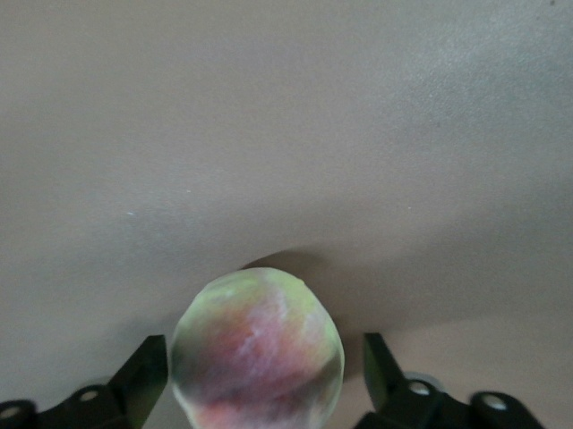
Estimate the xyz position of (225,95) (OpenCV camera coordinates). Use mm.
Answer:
(-32, -61, 173)

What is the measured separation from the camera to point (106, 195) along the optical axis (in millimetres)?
189

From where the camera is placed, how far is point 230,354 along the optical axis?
0.13 metres

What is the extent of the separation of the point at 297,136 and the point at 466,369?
0.15 metres

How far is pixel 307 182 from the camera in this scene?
0.17 meters

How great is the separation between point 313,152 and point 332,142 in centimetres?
1.0

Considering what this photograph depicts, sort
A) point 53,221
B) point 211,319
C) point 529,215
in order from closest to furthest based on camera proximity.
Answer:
point 211,319 < point 529,215 < point 53,221

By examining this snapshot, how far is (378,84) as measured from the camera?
0.16 m

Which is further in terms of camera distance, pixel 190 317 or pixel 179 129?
pixel 179 129

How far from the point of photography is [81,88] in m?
0.18

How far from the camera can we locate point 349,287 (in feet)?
0.59

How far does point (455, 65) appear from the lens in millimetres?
156

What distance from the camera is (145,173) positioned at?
185mm

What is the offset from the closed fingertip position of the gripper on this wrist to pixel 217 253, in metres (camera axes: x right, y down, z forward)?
(-0.028, -0.040, 0.022)

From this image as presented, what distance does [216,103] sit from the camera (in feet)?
0.57

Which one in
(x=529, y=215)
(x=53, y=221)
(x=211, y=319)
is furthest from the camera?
(x=53, y=221)

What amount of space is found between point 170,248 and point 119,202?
3.8 cm

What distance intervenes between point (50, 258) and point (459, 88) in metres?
0.24

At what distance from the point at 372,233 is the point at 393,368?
0.229ft

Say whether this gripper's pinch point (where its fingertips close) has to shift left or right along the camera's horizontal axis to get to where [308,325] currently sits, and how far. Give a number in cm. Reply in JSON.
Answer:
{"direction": "right", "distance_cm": 1.9}

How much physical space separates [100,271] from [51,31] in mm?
130

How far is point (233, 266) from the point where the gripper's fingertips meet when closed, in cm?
4.4

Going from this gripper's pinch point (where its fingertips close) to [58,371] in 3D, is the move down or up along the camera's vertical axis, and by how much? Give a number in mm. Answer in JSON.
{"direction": "down", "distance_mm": 36}

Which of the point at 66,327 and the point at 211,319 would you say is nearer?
the point at 211,319

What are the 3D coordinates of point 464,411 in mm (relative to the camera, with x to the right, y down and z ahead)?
(52, 58, 101)

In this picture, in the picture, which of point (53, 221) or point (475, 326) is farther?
point (53, 221)

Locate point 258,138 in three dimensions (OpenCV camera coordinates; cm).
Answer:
(-1.5, -3.9, 17.4)
